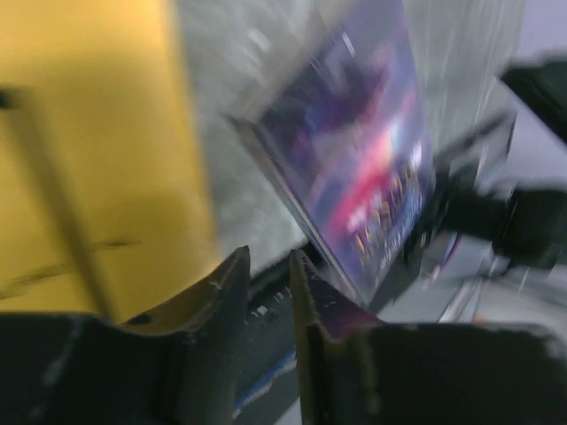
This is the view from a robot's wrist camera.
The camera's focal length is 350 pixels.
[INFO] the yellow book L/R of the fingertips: left
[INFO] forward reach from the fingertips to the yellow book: 32 mm
